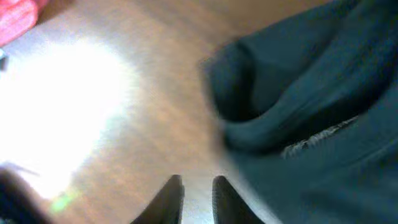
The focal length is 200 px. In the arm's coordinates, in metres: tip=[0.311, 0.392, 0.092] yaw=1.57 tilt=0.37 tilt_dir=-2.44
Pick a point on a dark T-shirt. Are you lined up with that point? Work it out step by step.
Dark T-shirt: at (298, 93)
Where the gripper would land: (223, 133)
Error right in the picture ≈ 0.061 m
Error up in the picture ≈ 0.039 m
Picture right, in the arm's axes = (cos(yaw), sin(yaw)) = (cos(1.57), sin(1.57)) = (0.001, 1.000)
Picture up, in the arm's axes = (-sin(yaw), cos(yaw)) = (-1.000, 0.001)
Move = error right · picture right + error up · picture up = 0.061 · (0.001, 1.000) + 0.039 · (-1.000, 0.001) = (-0.039, 0.061) m
New position = tip + move = (0.311, 0.392) + (-0.039, 0.061) = (0.272, 0.453) m
Distance to move = √((-0.039)² + 0.061²) = 0.072 m
Lined up (within 0.02 m)? 0.072 ≥ 0.02, so no
